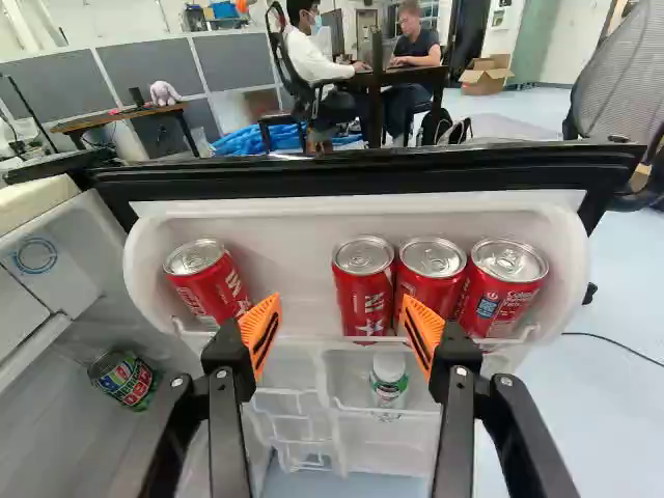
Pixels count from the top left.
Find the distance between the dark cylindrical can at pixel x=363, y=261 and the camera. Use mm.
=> ~213 mm
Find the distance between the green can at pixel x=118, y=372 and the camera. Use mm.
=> ~376 mm
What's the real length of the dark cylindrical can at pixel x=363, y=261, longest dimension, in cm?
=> ~9.8 cm
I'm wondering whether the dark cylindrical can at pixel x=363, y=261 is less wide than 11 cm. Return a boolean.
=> true
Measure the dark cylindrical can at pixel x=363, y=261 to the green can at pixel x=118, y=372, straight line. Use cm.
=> ~43.4 cm
